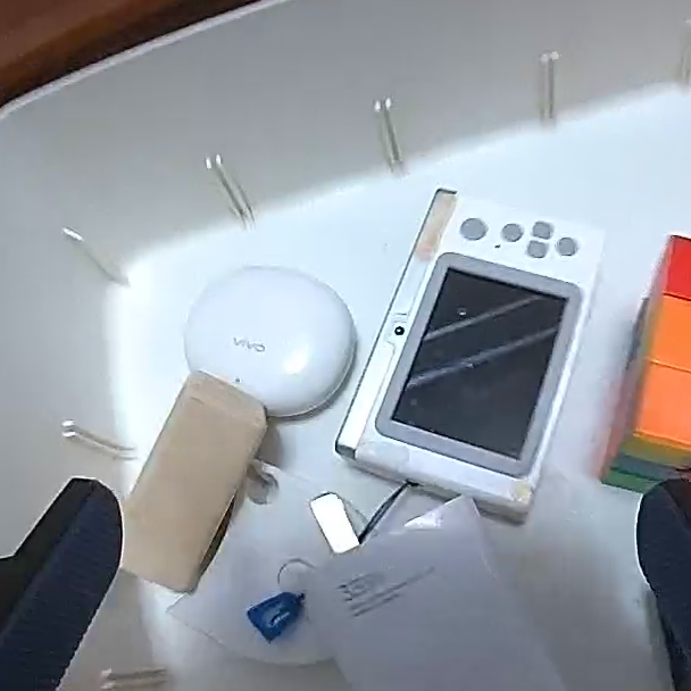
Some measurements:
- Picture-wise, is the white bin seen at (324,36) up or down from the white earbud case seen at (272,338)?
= up
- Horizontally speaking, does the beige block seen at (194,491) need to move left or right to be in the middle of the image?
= right
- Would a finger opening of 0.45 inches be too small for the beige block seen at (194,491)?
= yes
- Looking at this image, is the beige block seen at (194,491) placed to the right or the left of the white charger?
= left
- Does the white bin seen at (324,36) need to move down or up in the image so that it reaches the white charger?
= down
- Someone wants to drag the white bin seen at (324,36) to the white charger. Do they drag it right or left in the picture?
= right
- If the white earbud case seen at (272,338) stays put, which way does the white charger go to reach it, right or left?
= left
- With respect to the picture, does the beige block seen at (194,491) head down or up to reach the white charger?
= down
